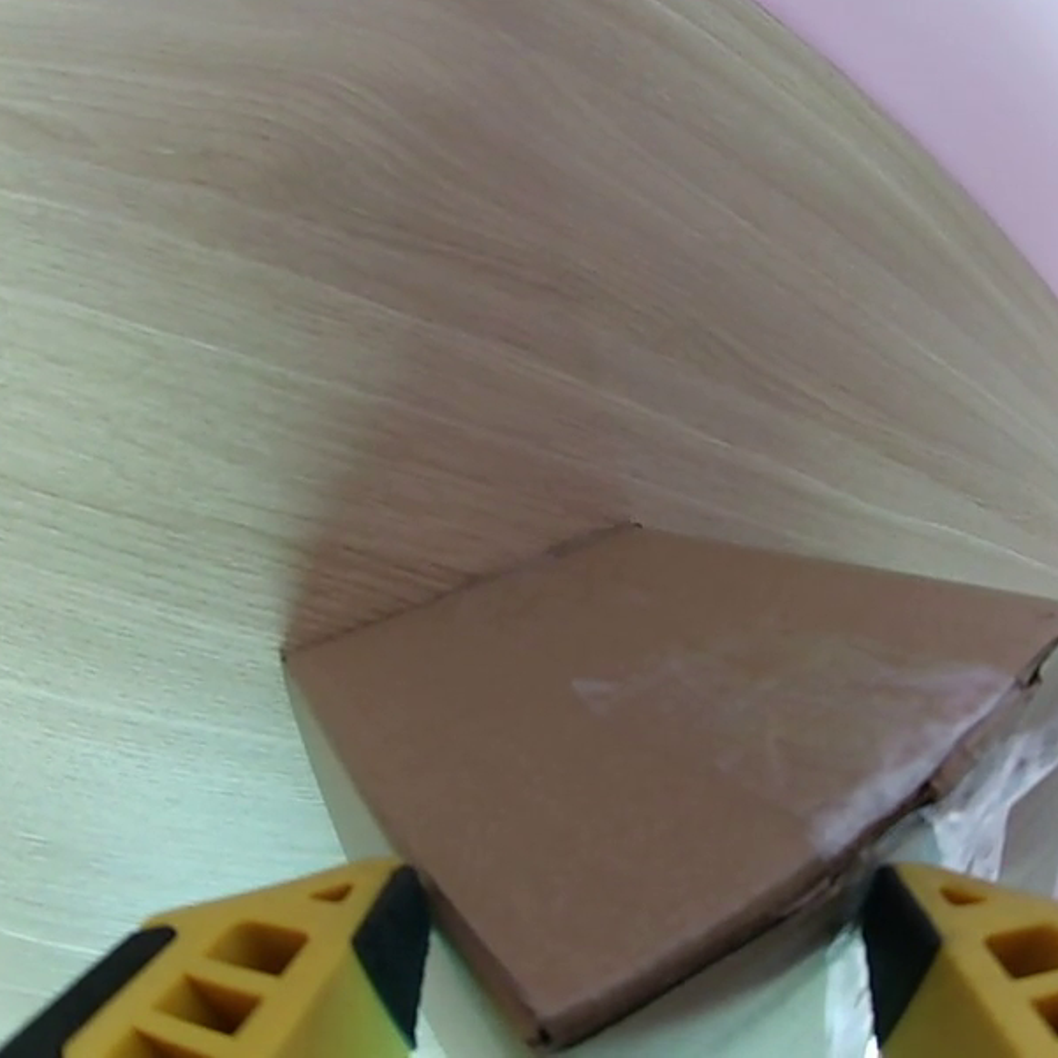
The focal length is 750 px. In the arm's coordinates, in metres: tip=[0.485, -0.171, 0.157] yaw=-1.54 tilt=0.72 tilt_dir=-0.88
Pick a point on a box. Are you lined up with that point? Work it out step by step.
Box: at (639, 750)
Spot straight below the gripper: (655, 896)
Offset right in the image ≈ 0.013 m, after correcting for the viewing angle (in raw pixels, the point is left of the landing spot)
Offset up in the image ≈ 0.013 m
Image right, in the arm's axes = (cos(yaw), sin(yaw)) = (cos(-1.54), sin(-1.54)) = (0.031, -1.000)
Image up, in the arm's axes = (-sin(yaw), cos(yaw)) = (1.000, 0.031)
Move = offset right × image right + offset up × image up = 0.013 × (0.031, -1.000) + 0.013 × (1.000, 0.031) = (0.013, -0.013) m
New position = tip + move = (0.485, -0.171) + (0.013, -0.013) = (0.498, -0.184) m
Distance to move = √(0.013² + (-0.013)²) = 0.018 m
Lined up (within 0.02 m)? 0.018 < 0.02, so yes
